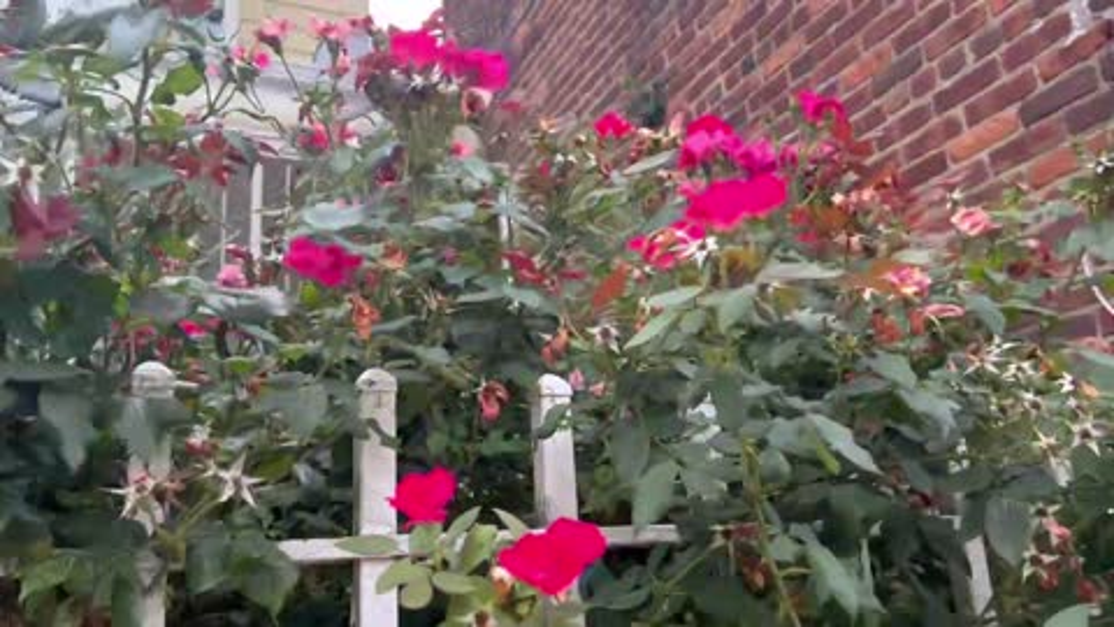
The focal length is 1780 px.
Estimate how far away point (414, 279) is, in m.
2.650
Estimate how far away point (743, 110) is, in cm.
495.2
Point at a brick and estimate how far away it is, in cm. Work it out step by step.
Pixel: (982, 135)
Edge pixels: (948, 154), (1017, 117)
Size in pixels = √((1017 - 948)² + (154 - 117)²) = 78 px
True size ≈ 17.0 cm
Distance = focal length · true size / size in pixels = 1780 · 17.0 / 78 = 387.9 cm
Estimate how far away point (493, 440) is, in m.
2.622
